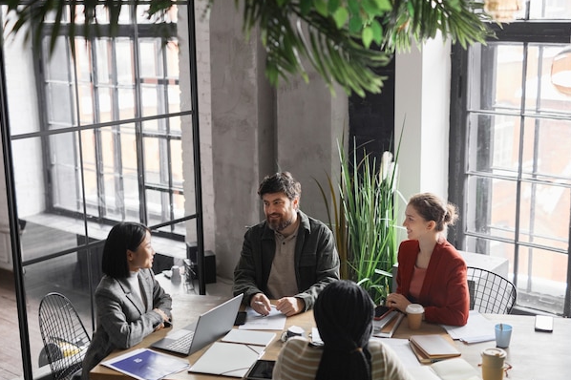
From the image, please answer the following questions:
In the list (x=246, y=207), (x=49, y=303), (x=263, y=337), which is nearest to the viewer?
(x=263, y=337)

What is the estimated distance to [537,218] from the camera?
15.3 feet

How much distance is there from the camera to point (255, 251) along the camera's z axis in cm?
387

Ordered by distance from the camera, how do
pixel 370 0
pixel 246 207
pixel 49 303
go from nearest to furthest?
pixel 370 0, pixel 49 303, pixel 246 207

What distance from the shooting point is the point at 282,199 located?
376cm

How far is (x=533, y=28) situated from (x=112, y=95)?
2.46 metres

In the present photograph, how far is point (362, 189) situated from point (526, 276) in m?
1.18

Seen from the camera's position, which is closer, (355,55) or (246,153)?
(355,55)

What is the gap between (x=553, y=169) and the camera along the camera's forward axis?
4.55 m

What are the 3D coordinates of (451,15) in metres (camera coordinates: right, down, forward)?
(0.41, -0.43, 1.95)

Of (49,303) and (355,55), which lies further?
(49,303)

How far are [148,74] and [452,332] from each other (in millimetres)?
2784

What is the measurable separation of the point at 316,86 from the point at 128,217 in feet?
4.62

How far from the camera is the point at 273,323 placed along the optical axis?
11.2 feet

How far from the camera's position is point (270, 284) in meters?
3.90

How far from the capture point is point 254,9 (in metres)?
1.28

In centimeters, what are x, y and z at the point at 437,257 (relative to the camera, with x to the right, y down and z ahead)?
(68, 30, 350)

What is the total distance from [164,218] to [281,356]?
2778mm

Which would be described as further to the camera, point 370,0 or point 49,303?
point 49,303

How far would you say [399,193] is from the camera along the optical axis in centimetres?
457

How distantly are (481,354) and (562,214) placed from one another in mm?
1986

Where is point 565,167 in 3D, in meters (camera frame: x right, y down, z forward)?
(1.61, -0.13, 4.51)

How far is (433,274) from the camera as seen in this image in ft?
11.4
